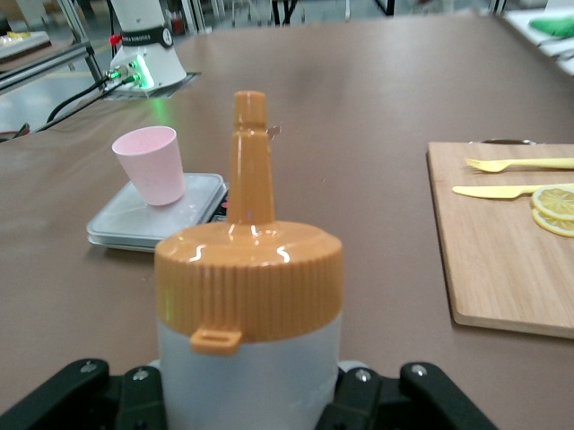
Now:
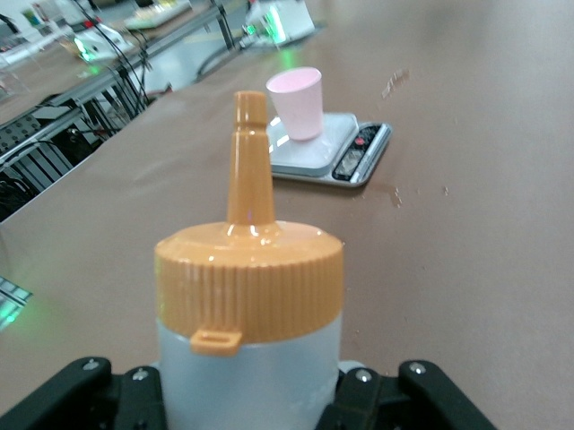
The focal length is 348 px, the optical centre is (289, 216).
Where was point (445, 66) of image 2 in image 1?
[312, 123]
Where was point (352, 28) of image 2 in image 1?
[226, 79]
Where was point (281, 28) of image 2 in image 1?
[148, 74]
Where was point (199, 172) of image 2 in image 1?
[33, 245]
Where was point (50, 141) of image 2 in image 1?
out of view
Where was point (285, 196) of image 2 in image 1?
[141, 273]
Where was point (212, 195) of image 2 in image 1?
[46, 277]
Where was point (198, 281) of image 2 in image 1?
moved
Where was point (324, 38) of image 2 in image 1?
[197, 86]
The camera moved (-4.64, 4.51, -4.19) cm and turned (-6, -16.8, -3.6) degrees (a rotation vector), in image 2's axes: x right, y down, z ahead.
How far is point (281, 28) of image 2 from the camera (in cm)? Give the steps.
Same point in image 1: (148, 74)
Lens distortion: small
Without the rotation = (148, 74) rotated by (6, 16.8, 3.6) degrees = (263, 35)
Shift in x = 263 − 281 = -18 px
Pixels from centre = 263 − 289 = -26 px
Depth = (focal length × move right − pixels from centre × move ahead) ÷ shift = (348 × (-4.64) − (-26) × (-4.19)) ÷ (-18) = (-1614.72 − 108.94) ÷ (-18) = -1723.66 ÷ (-18) = 95.8 cm
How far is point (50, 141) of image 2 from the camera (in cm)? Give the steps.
Same point in image 1: out of view, so can't triangulate
Depth by eye ≈ 130.0 cm
